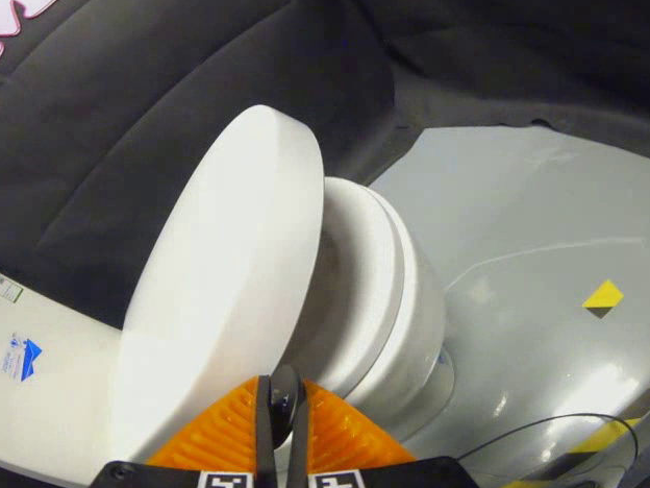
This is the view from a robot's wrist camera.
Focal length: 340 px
So which is further, the tank located at (24, 377) or the spot at (98, 52)? Reply in plain English. Farther: the spot at (98, 52)
Which object, the spot at (443, 175) or the glossy grey floor located at (544, 211), has more distance to the camera? Reply in plain English. The spot at (443, 175) is further away.
So how much further back is the spot at (244, 14) than the spot at (94, 359), then? Reply in plain English. 232 mm farther.
